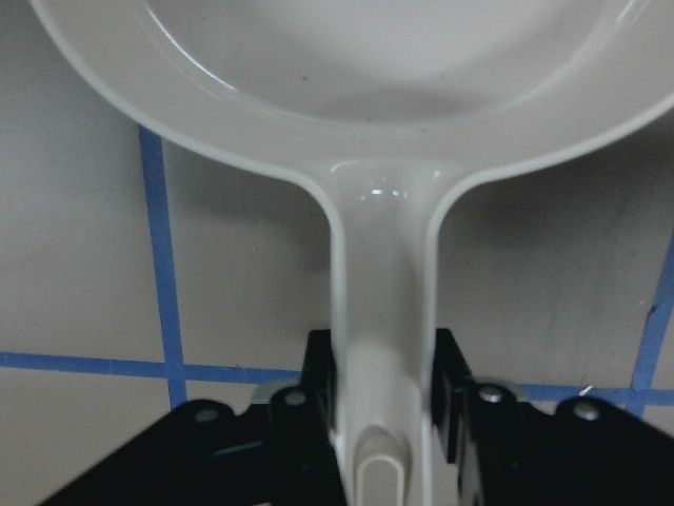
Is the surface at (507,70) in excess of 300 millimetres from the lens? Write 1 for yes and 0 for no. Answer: 0
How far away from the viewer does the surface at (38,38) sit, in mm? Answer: 205 millimetres.
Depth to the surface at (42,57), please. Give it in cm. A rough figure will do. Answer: 21 centimetres or so.
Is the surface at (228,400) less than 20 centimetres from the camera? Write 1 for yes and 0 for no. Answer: 0
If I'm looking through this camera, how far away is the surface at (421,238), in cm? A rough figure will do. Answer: About 15 centimetres from the camera.
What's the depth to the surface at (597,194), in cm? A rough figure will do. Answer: Close to 21 centimetres.
